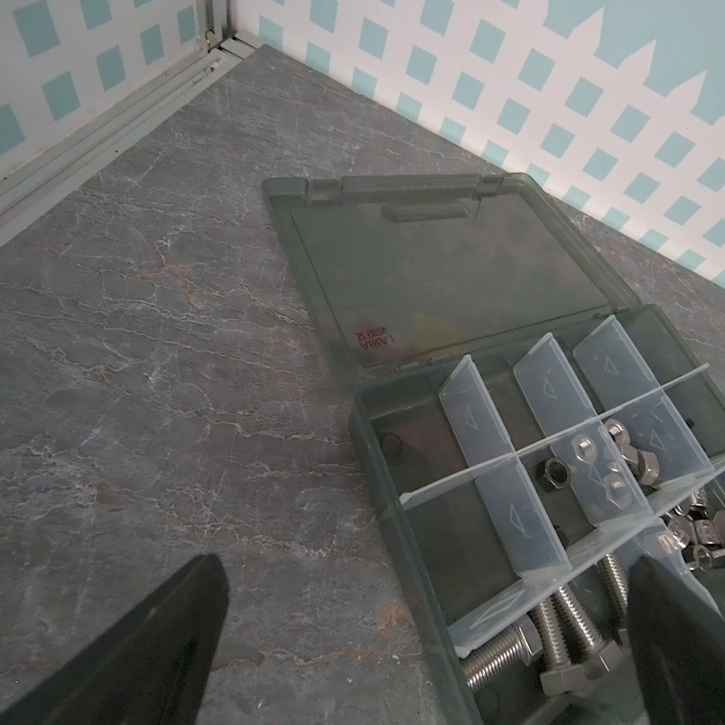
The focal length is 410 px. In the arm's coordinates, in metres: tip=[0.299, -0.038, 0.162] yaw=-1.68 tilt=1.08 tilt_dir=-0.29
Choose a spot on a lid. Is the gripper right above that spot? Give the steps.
Lid: at (439, 265)
Going straight down, the gripper lands at: (322, 614)
Error right in the image: about 0.073 m
Error up in the image: about 0.255 m
Image right, in the arm's axes = (cos(yaw), sin(yaw)) = (cos(-1.68), sin(-1.68)) = (-0.109, -0.994)
Image up, in the arm's axes = (-sin(yaw), cos(yaw)) = (0.994, -0.109)
Move = error right * image right + error up * image up = 0.073 * (-0.109, -0.994) + 0.255 * (0.994, -0.109) = (0.246, -0.100) m
Target = tip + move = (0.299, -0.038) + (0.246, -0.100) = (0.545, -0.138) m
Length of the move = sqrt(0.246^2 + (-0.100)^2) = 0.266 m
Lined up (within 0.02 m)? 0.266 >= 0.02, so no
